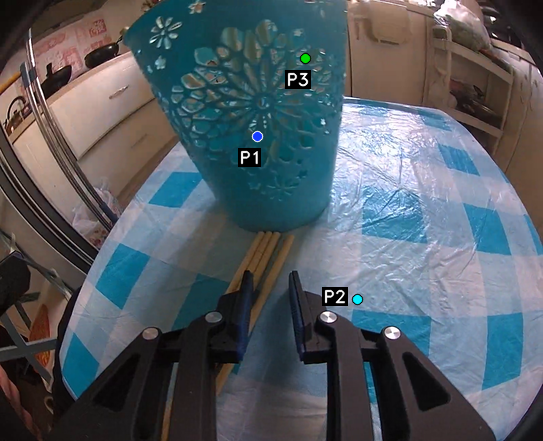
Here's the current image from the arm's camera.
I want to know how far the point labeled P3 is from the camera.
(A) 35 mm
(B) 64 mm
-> (B)
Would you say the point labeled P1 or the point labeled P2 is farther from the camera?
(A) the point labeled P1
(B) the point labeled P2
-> (B)
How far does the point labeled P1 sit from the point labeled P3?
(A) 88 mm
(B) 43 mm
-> (B)
